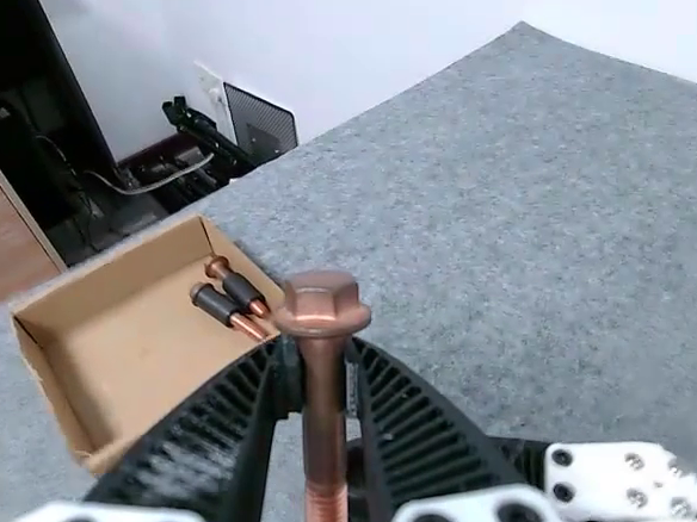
**Question:** Tell me how far into the scene pixel (493, 310) sits, measured from the camera.
**Answer:** 0.413m or so.

**Question:** Check whether the distance from the camera to pixel (609, 144) exceeds 0.3m.
**Answer:** yes

**Question:** Is pixel (524, 236) or is pixel (514, 361) the farther one from the camera?
**Answer:** Pixel (524, 236) is the more distant one.

